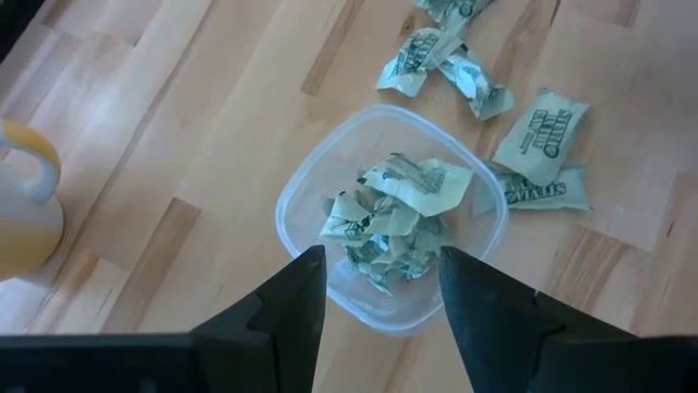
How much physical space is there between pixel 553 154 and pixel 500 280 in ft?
0.45

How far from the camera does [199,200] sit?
22.1 centimetres

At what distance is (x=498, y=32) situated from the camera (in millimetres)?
222

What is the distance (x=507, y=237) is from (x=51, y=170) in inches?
9.81

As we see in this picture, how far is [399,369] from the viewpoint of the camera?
184 mm

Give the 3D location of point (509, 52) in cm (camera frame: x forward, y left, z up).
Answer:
(21.7, -9.8, 9.1)

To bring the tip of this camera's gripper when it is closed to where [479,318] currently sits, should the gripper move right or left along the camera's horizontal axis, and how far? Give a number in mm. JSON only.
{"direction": "right", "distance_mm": 19}

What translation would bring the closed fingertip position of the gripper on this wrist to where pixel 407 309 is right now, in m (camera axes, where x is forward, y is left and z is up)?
(0.077, -0.019, -0.039)

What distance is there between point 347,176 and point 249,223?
0.216 ft

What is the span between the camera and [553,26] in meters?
0.22

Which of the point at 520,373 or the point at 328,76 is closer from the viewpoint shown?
the point at 520,373

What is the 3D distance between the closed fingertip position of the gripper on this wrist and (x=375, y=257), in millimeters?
59

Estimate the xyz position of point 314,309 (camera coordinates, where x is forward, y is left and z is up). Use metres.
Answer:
(0.086, 0.009, -0.027)

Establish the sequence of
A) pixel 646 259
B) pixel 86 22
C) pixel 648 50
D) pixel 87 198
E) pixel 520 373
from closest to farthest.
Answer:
1. pixel 520 373
2. pixel 646 259
3. pixel 648 50
4. pixel 87 198
5. pixel 86 22

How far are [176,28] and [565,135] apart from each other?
267 millimetres

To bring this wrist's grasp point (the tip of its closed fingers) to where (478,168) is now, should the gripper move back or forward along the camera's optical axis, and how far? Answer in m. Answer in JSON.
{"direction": "forward", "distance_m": 0.038}

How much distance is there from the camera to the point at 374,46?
0.756 ft

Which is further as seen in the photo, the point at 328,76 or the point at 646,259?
the point at 328,76

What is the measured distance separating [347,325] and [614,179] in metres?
0.17

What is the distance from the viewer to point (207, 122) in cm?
23.2

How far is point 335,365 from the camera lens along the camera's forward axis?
0.619 ft

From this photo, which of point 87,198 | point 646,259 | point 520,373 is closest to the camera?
point 520,373

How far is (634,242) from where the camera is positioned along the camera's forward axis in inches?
7.25

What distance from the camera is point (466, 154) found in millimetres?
148

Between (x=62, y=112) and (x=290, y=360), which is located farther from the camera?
(x=62, y=112)

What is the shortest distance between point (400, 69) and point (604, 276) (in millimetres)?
159

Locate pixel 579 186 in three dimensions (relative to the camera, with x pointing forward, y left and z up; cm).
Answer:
(18.8, -12.2, 0.7)
